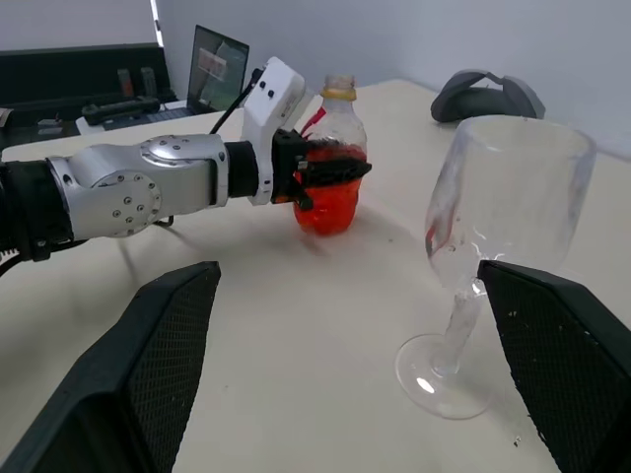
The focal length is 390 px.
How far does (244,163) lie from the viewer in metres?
0.31

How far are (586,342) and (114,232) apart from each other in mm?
285

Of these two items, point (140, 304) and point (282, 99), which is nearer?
point (140, 304)

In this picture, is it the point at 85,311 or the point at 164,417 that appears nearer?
the point at 164,417

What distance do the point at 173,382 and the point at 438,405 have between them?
0.746 feet

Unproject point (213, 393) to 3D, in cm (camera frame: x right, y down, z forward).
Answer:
(-6.7, 10.4, 25.6)

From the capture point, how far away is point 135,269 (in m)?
0.35

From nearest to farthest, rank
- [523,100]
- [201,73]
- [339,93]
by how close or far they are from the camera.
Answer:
1. [339,93]
2. [523,100]
3. [201,73]

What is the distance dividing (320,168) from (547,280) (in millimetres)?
275

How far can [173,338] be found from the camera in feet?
0.23

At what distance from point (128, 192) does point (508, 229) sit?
23.5cm

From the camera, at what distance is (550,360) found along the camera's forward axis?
0.244 ft

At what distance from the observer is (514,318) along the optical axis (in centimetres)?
8.8

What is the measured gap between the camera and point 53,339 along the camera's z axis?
0.29m

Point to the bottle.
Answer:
(331, 209)

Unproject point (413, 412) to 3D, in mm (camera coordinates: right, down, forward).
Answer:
(64, 113, 249)

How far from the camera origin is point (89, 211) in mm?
256

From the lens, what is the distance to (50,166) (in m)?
0.25
